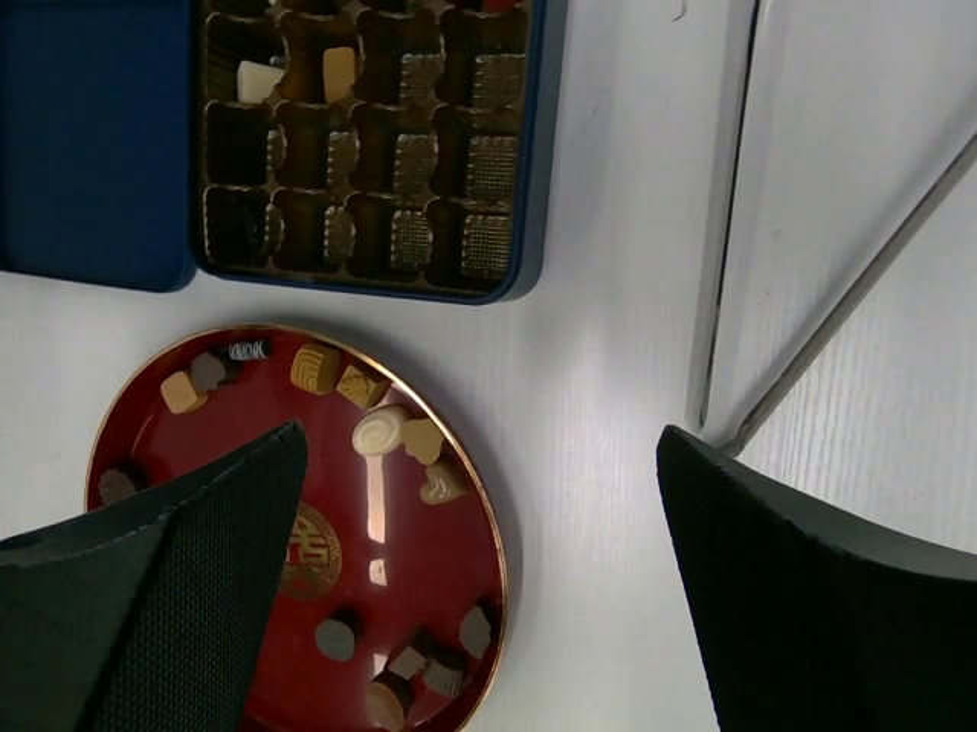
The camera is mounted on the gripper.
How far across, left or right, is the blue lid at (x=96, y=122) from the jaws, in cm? That's 25.9 cm left.
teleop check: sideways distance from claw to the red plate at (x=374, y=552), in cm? That's 7.0 cm left.
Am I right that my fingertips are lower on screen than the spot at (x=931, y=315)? Yes.
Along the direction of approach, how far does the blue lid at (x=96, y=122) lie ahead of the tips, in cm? 29.1 cm forward.
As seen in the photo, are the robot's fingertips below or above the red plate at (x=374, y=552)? In the photo, the robot's fingertips are above the red plate at (x=374, y=552).
